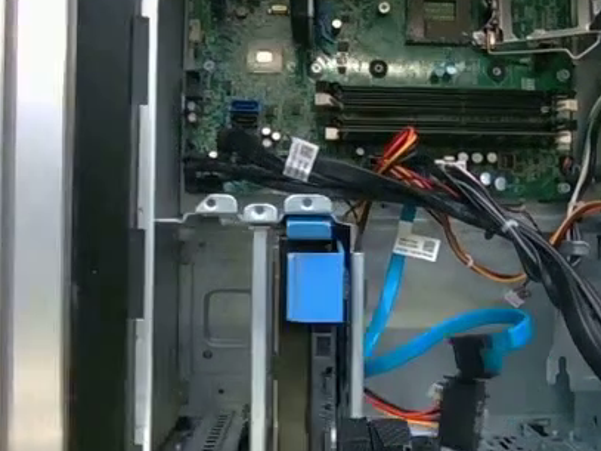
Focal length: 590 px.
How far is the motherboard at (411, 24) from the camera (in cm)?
36.3
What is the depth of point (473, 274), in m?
0.388
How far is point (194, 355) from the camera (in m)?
0.375
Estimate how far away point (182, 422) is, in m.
0.366
